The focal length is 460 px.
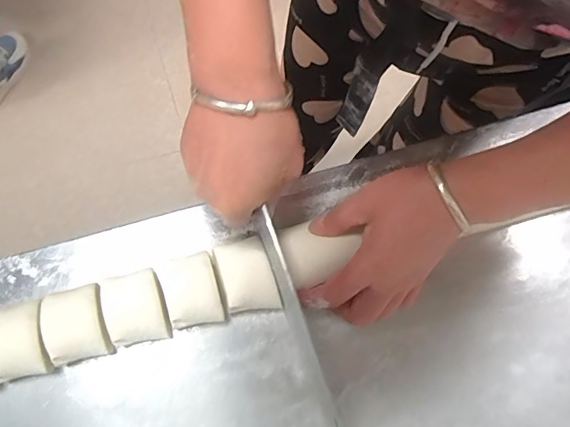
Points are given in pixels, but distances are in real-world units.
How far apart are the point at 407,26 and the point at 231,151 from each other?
0.18 metres

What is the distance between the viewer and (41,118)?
117.6 centimetres

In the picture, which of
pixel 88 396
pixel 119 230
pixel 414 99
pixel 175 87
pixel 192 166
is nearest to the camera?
pixel 192 166

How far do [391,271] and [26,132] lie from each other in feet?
3.80

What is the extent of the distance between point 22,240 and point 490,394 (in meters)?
1.08

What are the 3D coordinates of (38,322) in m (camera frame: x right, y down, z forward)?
(-0.181, 0.081, 0.322)

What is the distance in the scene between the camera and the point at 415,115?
0.66 metres

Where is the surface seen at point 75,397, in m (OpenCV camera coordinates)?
(-0.161, 0.141, 0.340)

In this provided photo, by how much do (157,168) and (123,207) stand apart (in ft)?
0.44

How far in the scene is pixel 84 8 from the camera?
126.5cm

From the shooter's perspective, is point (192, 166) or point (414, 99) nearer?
point (192, 166)

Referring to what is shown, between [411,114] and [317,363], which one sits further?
[411,114]

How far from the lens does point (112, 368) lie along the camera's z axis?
0.35m

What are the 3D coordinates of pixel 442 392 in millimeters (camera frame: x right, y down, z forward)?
(124, 142, 375)

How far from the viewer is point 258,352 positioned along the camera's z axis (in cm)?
36.5

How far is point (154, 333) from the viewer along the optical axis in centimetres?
33.5

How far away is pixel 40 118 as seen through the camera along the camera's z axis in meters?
1.18

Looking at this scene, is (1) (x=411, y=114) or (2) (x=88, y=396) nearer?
(2) (x=88, y=396)

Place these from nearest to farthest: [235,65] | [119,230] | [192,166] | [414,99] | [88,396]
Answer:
[235,65], [192,166], [88,396], [119,230], [414,99]

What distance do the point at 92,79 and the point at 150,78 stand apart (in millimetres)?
163

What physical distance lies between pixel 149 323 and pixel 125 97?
3.336 feet

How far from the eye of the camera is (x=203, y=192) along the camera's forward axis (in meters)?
0.30

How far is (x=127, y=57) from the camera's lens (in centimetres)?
124.8
